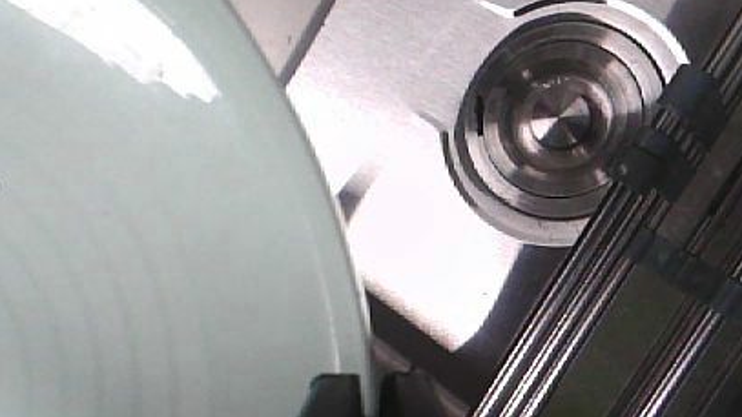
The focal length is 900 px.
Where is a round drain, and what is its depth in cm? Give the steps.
Position in the image: (560, 97)
Endpoints: (489, 221), (612, 9)
Apparent size = sqrt((612 - 489)**2 + (221 - 9)**2) = 245 px
True size ~ 12.7 cm
Distance = focal length * true size / apparent size = 900 * 12.7 / 245 = 46.7 cm
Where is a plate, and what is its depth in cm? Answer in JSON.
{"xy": [77, 290], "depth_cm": 14.5}
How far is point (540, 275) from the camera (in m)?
0.469
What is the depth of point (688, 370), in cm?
32.8
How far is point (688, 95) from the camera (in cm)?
26.6
